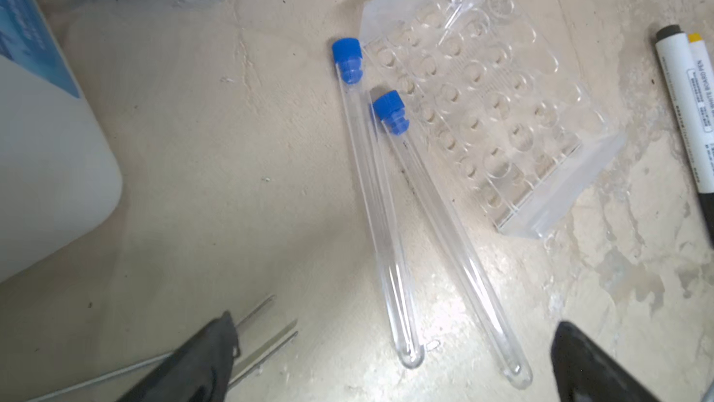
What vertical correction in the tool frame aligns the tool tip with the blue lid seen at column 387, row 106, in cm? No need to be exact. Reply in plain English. For the arm to point straight at the blue lid seen at column 387, row 106, its up/down shift in the gripper frame is 3 centimeters up.
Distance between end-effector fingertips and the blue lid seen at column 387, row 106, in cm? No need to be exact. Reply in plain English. The separation between the fingertips and the blue lid seen at column 387, row 106 measures 11 centimeters.
